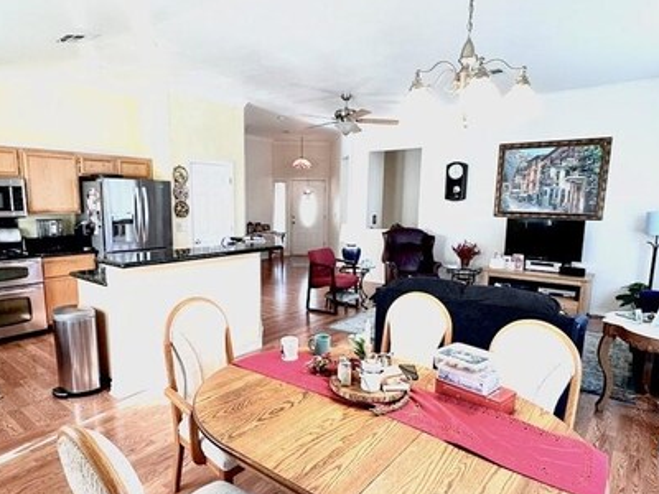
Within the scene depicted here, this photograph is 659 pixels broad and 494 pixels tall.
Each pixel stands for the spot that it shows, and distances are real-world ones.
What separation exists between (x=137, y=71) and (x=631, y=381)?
5.48m

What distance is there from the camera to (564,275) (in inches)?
215

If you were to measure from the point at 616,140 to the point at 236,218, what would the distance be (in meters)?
4.88

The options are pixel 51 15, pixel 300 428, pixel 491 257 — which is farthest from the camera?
pixel 491 257

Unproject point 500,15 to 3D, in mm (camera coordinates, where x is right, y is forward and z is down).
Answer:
(1222, 3277, -1668)

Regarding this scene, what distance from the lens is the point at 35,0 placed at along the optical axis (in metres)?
2.60

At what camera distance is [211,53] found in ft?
13.0

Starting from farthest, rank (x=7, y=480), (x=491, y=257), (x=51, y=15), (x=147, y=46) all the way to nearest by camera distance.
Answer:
1. (x=491, y=257)
2. (x=147, y=46)
3. (x=51, y=15)
4. (x=7, y=480)

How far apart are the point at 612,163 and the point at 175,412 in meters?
5.67

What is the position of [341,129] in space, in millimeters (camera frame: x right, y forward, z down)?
(121, 4936, -1313)

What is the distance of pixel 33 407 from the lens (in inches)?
113

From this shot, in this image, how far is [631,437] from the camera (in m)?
2.83

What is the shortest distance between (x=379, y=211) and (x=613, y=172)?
348cm

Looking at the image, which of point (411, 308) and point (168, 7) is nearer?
point (411, 308)

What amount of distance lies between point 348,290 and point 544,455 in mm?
4808

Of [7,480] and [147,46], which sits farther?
[147,46]

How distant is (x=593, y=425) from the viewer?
2.96 metres

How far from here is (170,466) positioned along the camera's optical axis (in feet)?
7.55

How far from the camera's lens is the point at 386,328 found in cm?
245

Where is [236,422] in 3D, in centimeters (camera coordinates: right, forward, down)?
(-32, 142, 60)

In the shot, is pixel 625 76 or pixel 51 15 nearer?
pixel 51 15

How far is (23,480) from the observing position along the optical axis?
2.13m

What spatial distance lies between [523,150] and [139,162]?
198 inches
